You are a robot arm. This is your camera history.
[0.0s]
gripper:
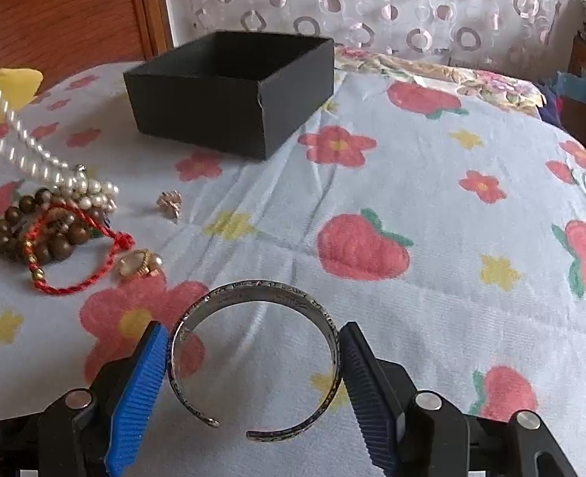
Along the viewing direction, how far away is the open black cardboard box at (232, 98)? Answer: 0.210 m
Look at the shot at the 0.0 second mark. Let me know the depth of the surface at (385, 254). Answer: 0.180 m
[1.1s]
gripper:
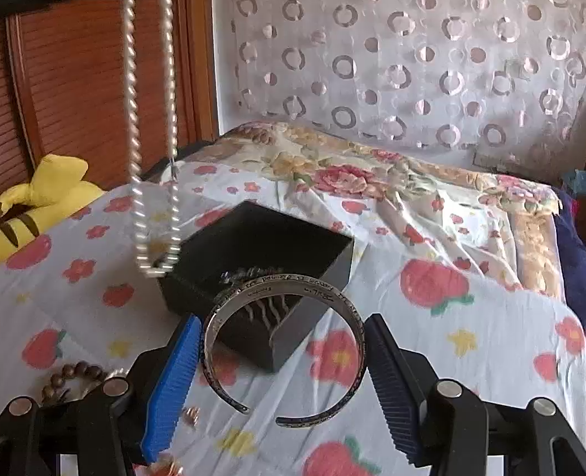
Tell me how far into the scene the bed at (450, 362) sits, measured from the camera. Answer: 0.256 m
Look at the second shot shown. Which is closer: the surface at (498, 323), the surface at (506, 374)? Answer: the surface at (506, 374)
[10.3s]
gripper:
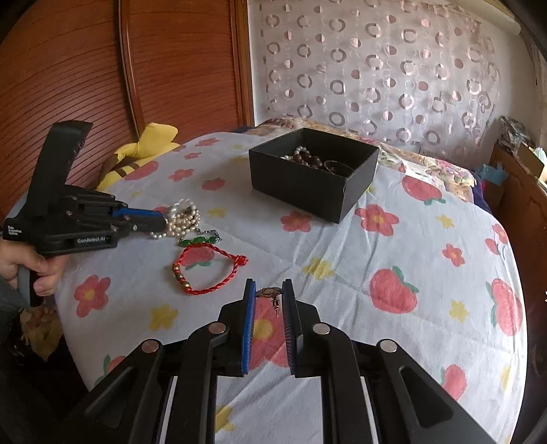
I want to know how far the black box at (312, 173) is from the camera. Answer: 0.213 m
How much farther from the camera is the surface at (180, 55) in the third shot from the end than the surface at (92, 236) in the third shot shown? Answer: 0.153 m
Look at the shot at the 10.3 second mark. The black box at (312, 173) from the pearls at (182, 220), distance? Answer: 0.147 m
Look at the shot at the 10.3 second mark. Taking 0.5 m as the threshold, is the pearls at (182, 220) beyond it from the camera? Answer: no
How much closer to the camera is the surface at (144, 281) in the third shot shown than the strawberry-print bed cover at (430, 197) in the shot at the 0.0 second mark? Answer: 0.035 m
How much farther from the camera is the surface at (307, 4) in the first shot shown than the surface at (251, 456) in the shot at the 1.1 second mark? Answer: 1.544 m
